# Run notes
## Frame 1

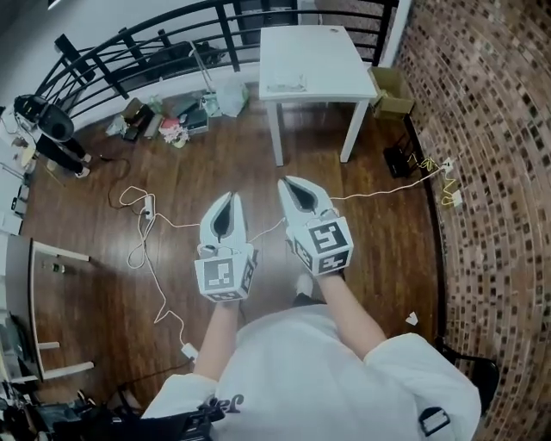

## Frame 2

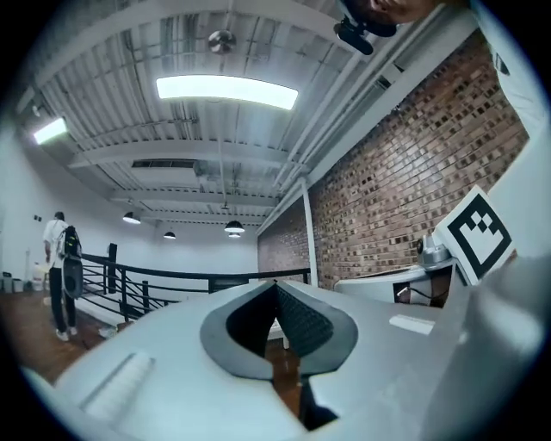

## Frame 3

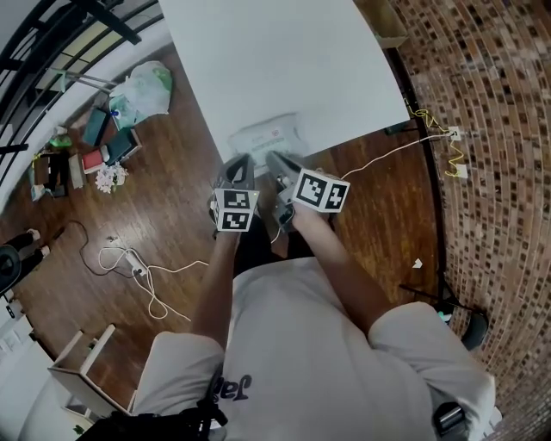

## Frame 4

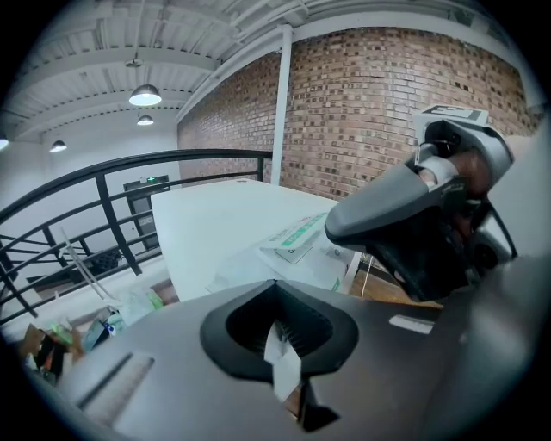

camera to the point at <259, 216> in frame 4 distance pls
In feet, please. 1.2
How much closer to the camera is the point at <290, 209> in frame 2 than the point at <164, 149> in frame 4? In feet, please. 2.4
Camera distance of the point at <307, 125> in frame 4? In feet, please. 3.6
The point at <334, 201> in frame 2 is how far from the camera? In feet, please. 5.6
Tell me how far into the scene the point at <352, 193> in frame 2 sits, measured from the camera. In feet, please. 4.6
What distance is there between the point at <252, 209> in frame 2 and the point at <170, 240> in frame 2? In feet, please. 13.4
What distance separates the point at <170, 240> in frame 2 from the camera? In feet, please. 16.1
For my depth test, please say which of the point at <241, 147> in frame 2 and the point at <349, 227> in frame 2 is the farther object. point at <241, 147> in frame 2
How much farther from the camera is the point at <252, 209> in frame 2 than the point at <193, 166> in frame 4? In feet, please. 5.0
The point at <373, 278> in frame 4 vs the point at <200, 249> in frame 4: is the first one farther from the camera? Yes
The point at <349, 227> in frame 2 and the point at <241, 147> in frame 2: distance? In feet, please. 6.5
